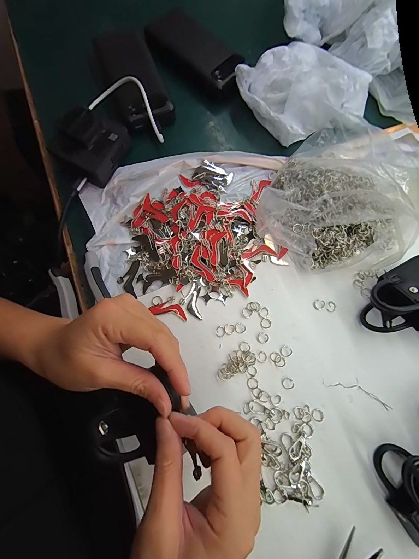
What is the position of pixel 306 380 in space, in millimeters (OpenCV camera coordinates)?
(112, 117, 280)

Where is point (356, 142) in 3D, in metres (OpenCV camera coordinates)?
(0.208, -0.194, 0.347)

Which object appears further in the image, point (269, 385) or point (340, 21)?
point (340, 21)

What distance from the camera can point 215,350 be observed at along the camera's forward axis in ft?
0.927

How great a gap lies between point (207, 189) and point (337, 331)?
0.247 m

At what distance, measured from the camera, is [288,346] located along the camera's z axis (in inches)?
11.33

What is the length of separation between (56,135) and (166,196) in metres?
0.146

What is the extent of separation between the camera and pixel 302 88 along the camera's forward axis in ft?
1.023

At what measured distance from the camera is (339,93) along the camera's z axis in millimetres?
306

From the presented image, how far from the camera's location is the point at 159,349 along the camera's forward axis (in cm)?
16.1

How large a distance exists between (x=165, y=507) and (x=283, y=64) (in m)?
0.472

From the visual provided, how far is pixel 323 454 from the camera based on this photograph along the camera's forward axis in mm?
262

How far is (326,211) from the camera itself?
30.6 cm

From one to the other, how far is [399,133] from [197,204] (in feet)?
0.993

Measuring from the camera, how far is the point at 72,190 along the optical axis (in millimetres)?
309

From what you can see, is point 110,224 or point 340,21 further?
point 340,21

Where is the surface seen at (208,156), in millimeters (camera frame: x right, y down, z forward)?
(-1, -169, 336)

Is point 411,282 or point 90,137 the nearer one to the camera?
point 411,282

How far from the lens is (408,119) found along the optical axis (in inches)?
13.64

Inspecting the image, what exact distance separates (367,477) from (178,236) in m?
0.344

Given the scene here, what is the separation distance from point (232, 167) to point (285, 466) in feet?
1.200
